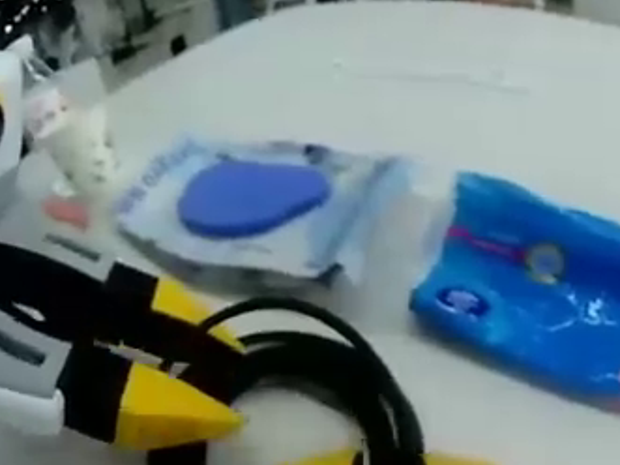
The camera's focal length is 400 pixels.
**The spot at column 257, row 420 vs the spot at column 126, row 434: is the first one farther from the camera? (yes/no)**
Yes.

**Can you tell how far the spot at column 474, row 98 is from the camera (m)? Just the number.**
0.335

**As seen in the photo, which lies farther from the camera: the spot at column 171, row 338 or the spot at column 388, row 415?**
spot at column 171, row 338

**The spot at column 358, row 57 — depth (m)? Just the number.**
0.493

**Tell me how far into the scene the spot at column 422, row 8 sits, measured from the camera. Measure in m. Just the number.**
0.780

